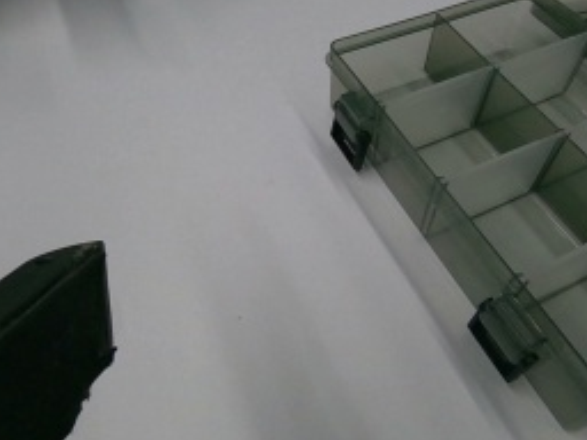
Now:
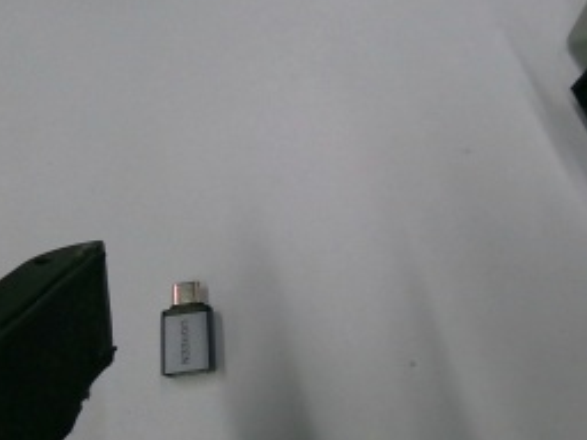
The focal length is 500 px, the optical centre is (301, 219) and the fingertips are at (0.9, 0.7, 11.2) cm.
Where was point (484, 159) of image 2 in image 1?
[281, 185]
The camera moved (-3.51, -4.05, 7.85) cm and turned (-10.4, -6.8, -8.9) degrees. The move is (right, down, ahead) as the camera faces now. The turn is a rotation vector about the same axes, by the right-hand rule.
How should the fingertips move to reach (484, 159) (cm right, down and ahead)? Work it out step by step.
In image 1: (281, 185)
Lens distortion: small
Corrected for the turn = (281, 185) rotated by (10.4, 6.8, 8.9) degrees = (354, 94)
Parallax in x = 354 - 484 = -130 px
Pixels from centre = 354 - 301 = 53 px
Depth = (focal length · move right - pixels from centre · move ahead) / parallax = (500 · (-3.51) - 53 · 7.85) / (-130) = (-1755 - 416.05) / (-130) = -2171.05 / (-130) = 16.7 cm
Right of the camera = (x - centre x) · depth / focal length = (484 - 301) · 16.7 / 500 = 6.1 cm
Down from the camera = (y - centre y) · depth / focal length = (159 - 219) · 16.7 / 500 = -2.0 cm
From the fingertips = (right, down, depth) - fingertips = (6.1, -2.0, 16.7) - (0.9, 0.7, 11.2) = (5.2, -2.7, 5.5) cm
Would closing now pinch that exact spot? no
